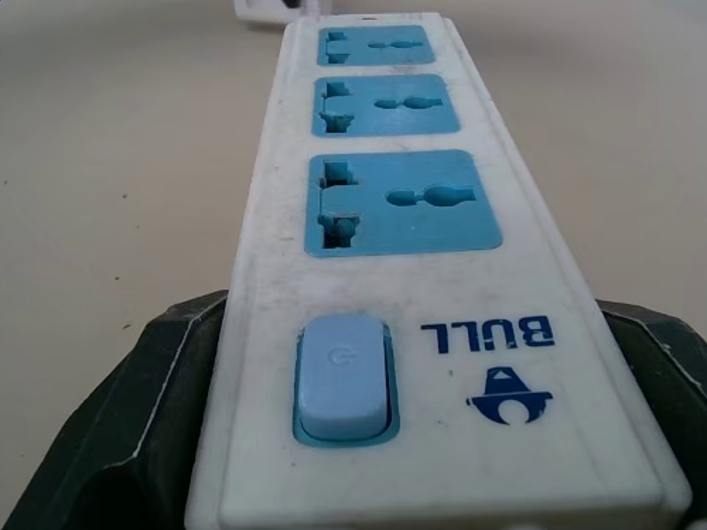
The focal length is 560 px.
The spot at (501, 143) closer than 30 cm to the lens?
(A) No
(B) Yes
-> B
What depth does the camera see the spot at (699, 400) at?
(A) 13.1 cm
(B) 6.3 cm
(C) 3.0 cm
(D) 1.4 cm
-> B
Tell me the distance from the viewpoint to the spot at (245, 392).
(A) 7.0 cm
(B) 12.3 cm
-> A
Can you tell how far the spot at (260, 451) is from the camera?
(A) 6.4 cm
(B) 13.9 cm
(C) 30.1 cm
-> A
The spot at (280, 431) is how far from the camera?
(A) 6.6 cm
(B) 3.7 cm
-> A
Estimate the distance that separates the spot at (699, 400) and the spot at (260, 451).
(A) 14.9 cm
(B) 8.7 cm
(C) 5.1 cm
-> C
